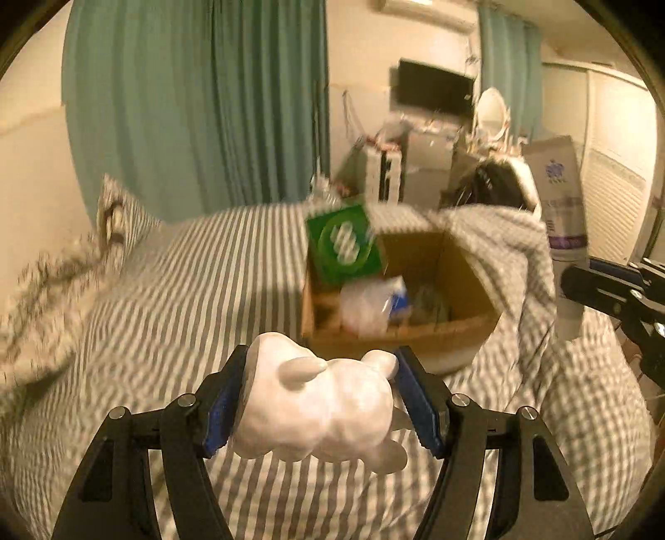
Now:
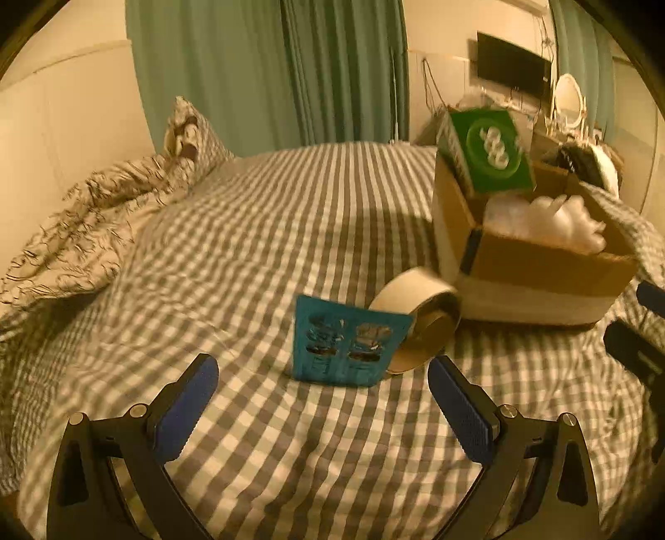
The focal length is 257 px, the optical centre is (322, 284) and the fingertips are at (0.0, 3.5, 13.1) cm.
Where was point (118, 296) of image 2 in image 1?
[83, 381]
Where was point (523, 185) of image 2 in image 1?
[374, 269]
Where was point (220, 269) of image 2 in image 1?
[152, 353]
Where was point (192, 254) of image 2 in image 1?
[131, 341]
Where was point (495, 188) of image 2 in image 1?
[349, 276]
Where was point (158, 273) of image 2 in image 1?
[108, 359]
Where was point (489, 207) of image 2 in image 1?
[342, 295]
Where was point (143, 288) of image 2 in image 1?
[100, 374]
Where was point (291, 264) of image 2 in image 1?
[202, 345]
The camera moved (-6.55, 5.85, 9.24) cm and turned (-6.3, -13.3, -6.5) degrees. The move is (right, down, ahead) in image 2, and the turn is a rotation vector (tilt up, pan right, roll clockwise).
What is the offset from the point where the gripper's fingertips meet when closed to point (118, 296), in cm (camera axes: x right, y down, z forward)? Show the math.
Same point in image 1: (83, 381)
Lens distortion: too large to triangulate
Depth by eye: about 21.8 cm
Right of the camera: about -22.7 cm
Down from the camera: about 1.4 cm
From the fingertips = (right, down, depth) - fingertips = (-22.7, 1.4, 21.8) - (0.0, 3.5, 13.1) = (-22.7, -2.1, 8.7) cm
Between the fingers? no
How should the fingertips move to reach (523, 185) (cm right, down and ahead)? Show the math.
Same point in image 1: (374, 269)
Lens distortion: too large to triangulate
Depth by eye: about 17.6 cm
Right of the camera: about 19.4 cm
Down from the camera: about -9.6 cm
From the fingertips = (right, down, depth) - fingertips = (19.4, -9.6, 17.6) - (0.0, 3.5, 13.1) = (19.4, -13.1, 4.5) cm
Between the fingers? no
